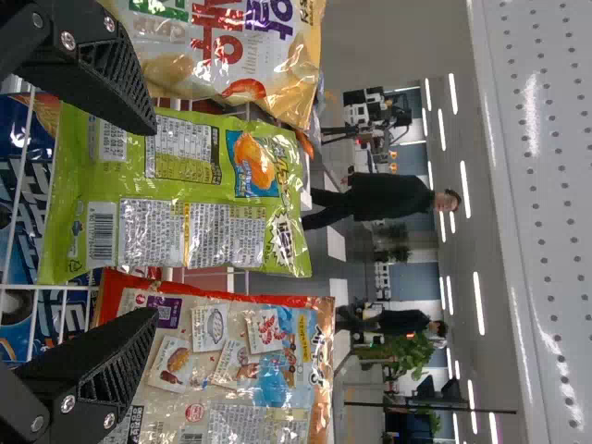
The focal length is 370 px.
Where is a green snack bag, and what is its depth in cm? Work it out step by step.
Pixel: (200, 194)
Opposite edges: (52, 194), (302, 187)
Apparent span = √((302 − 52)² + (194 − 187)²) = 250 px
Actual span ≈ 22.8 cm
Depth = focal length × actual span ÷ apparent span = 370 × 22.8 ÷ 250 = 33.7 cm
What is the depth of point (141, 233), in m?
0.286
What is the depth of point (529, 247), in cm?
31.2
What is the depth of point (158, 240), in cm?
29.4
